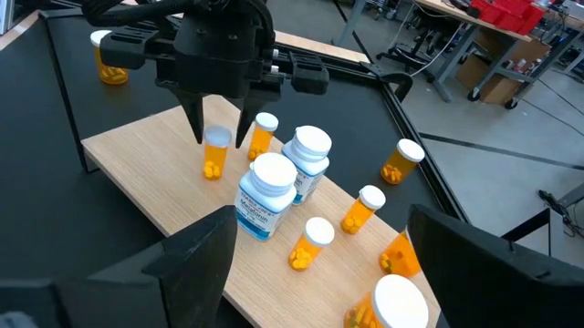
Q1. Which is more close to camera, the small orange bottle seen at (408, 155) or the white cap seen at (400, 308)? Answer in a sentence.
A1. Between the small orange bottle seen at (408, 155) and the white cap seen at (400, 308), the one closer to the camera is the white cap.

Q2. Next: overall length of the small orange bottle seen at (408, 155). Report lengths in mm. No need to be exact. Answer in a sentence.
A2. The actual length of the small orange bottle seen at (408, 155) is close to 76 mm.

Q3. Estimate the small orange bottle seen at (408, 155)'s real width, not how big it looks in the image. Report lengths in mm. No need to be exact. Answer in a sentence.
A3. The width across the small orange bottle seen at (408, 155) works out to 41 mm.

Q4. Is the width of the white bottle seen at (266, 192) above 100 mm? Reply YES or NO.
A4. NO.

Q5. I want to know how far the white cap seen at (400, 308) is from the small orange bottle seen at (408, 155). Report lengths in mm. No need to be exact. Answer in a sentence.
A5. The straight-line distance between the white cap seen at (400, 308) and the small orange bottle seen at (408, 155) is 282 mm.

